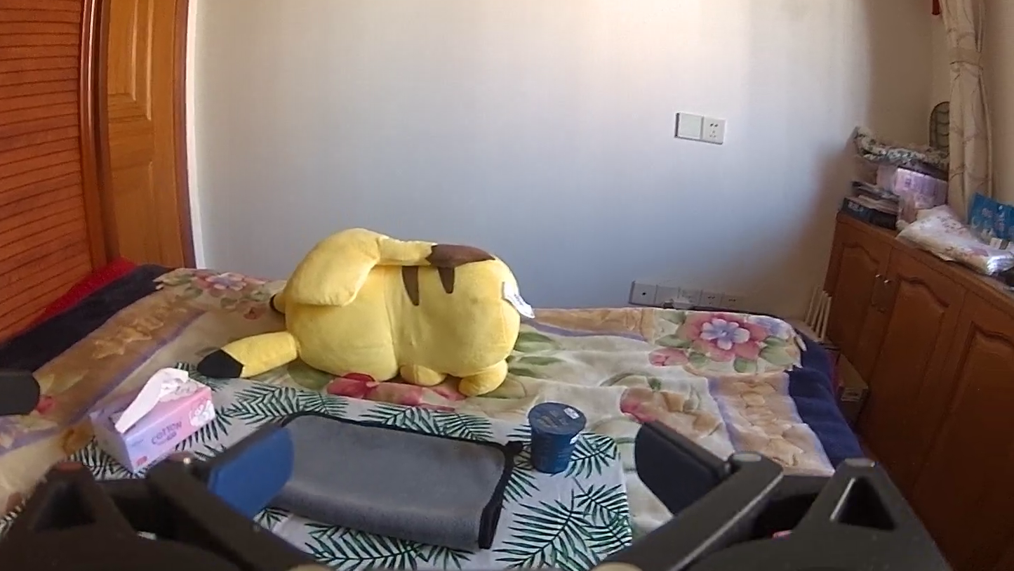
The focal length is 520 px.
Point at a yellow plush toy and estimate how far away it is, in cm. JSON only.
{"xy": [372, 304], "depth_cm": 76.8}
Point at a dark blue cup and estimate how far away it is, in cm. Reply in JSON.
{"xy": [555, 425], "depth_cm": 56.5}
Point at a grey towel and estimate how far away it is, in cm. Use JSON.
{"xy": [391, 482], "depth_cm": 52.8}
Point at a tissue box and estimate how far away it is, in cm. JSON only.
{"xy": [149, 440], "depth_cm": 51.2}
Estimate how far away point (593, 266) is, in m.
1.715
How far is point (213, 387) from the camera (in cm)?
68.4
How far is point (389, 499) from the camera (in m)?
0.497
